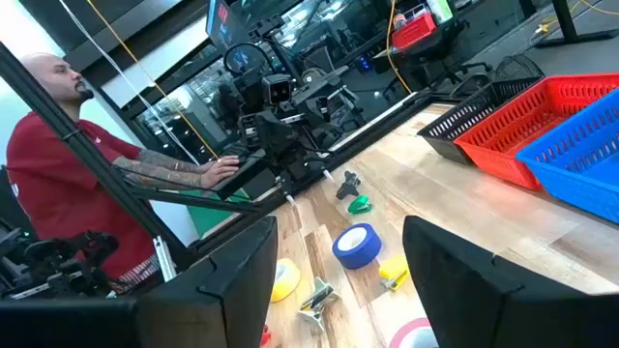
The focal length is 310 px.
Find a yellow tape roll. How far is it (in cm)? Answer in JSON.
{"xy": [286, 271], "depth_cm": 45.6}
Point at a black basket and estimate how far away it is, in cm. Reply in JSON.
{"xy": [469, 112], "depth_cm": 51.6}
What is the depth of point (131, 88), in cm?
341.5
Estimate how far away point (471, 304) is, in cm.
6.9
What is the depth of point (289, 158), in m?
0.750
